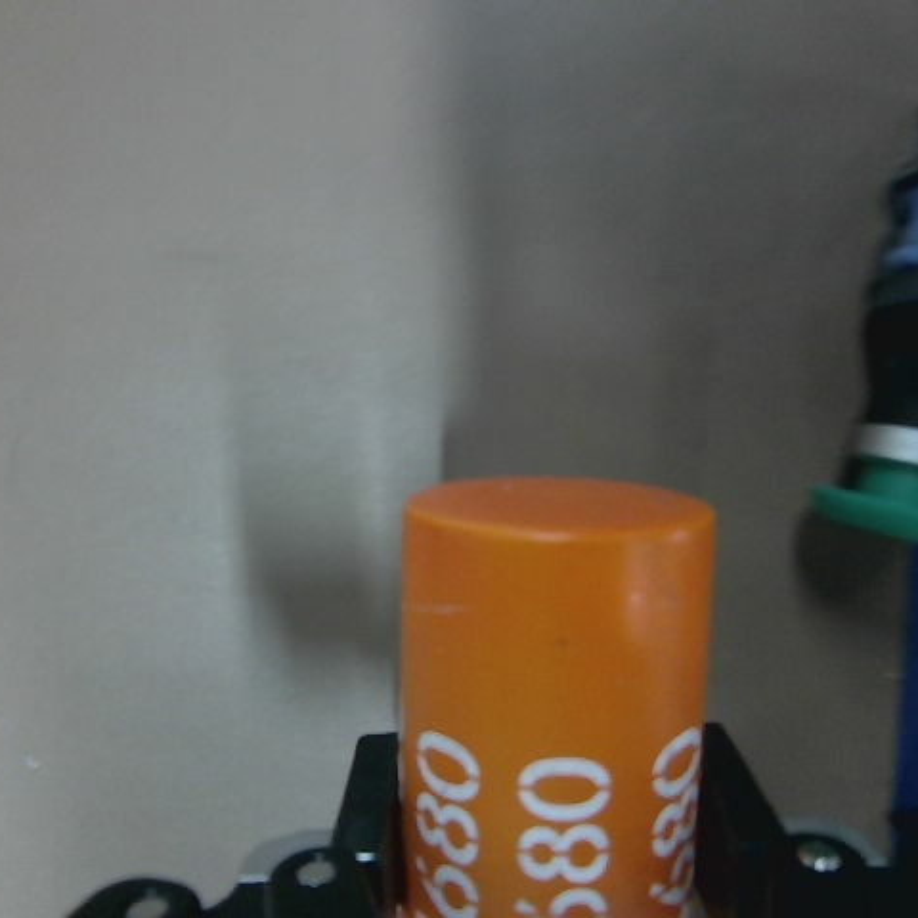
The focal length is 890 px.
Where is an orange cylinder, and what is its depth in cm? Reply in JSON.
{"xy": [559, 591], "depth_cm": 11.4}
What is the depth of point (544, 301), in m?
0.169
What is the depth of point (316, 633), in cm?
17.7
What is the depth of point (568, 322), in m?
0.169
